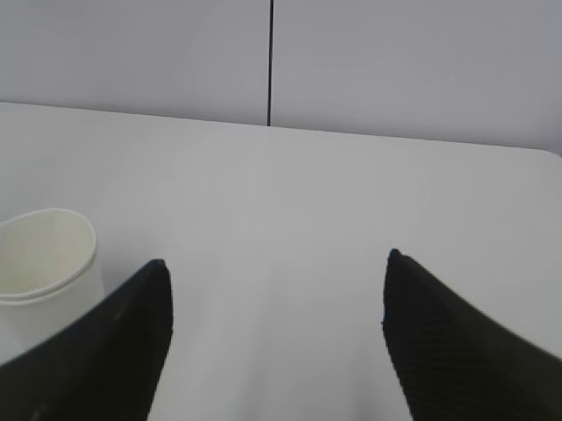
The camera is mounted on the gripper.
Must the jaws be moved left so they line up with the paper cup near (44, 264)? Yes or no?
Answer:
yes
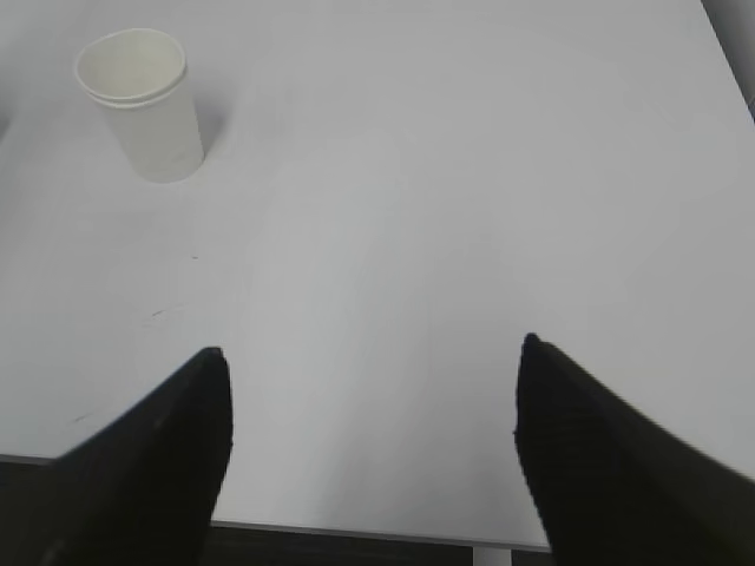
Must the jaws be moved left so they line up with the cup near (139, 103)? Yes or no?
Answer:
yes
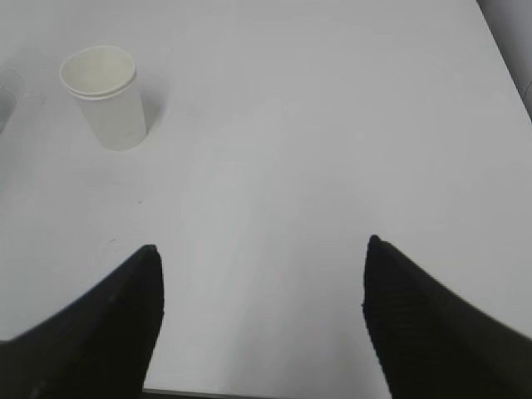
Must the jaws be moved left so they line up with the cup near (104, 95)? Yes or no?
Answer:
yes
